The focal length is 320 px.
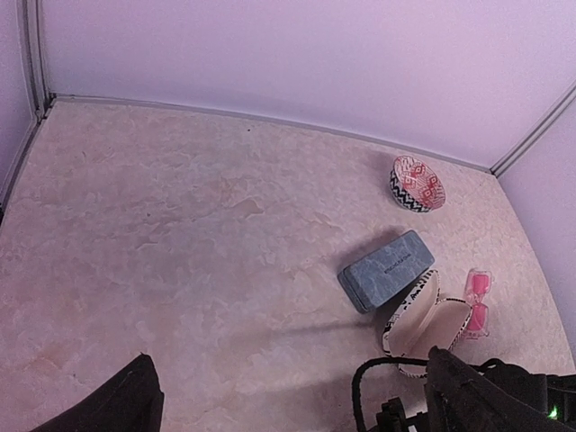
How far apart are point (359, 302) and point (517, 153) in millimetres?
794

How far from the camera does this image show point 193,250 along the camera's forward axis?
1.212ft

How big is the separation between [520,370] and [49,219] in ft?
1.686

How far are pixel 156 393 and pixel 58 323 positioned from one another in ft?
0.862

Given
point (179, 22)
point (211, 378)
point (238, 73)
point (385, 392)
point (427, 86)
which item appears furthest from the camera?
point (427, 86)

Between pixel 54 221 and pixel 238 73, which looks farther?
pixel 238 73

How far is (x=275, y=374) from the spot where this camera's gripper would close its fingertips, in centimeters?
25.6

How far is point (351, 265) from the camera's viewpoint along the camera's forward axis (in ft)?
1.311

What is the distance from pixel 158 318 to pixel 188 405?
98 millimetres

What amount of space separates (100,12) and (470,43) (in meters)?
0.641

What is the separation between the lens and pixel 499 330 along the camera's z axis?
0.478 meters

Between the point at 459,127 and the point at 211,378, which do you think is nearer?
the point at 211,378

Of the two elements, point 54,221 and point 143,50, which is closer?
point 54,221

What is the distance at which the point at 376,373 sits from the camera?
359 millimetres

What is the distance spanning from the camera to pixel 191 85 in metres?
0.490

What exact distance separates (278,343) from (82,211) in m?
0.287

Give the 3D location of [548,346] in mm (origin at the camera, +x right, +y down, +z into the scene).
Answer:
(587, 294, 506)

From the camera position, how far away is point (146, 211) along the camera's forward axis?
0.374 m

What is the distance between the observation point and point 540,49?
488 millimetres

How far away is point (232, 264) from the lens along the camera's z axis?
14.89 inches

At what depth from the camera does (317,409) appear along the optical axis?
1.016ft

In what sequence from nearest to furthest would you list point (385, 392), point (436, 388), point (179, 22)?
1. point (436, 388)
2. point (385, 392)
3. point (179, 22)

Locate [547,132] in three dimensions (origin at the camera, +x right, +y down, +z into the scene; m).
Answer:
(0.767, -0.248, 0.700)

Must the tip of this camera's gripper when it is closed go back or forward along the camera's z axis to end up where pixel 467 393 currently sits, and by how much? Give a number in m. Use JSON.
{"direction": "back", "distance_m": 0.027}

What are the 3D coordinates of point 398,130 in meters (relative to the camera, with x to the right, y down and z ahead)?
(0.247, -0.193, 0.672)

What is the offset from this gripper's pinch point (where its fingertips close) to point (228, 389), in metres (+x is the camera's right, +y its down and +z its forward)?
(-0.064, 0.128, 0.199)

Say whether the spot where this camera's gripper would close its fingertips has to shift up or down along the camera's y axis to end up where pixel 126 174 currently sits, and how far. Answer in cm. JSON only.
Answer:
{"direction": "up", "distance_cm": 10.8}
